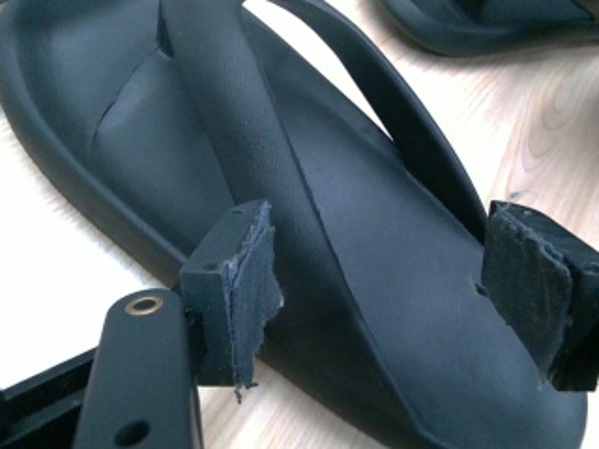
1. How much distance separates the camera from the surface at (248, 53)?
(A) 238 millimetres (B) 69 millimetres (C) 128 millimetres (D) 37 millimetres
(C) 128 millimetres
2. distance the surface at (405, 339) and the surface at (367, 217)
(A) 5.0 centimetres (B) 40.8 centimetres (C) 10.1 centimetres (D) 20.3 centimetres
(A) 5.0 centimetres
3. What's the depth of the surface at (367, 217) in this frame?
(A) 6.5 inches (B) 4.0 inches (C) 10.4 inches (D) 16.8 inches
(A) 6.5 inches
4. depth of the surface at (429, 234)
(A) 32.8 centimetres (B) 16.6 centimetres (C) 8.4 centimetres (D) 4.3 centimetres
(B) 16.6 centimetres
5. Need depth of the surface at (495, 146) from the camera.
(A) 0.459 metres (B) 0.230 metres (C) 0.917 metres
(B) 0.230 metres
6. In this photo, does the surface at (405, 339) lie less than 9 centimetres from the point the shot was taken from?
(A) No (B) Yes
(A) No
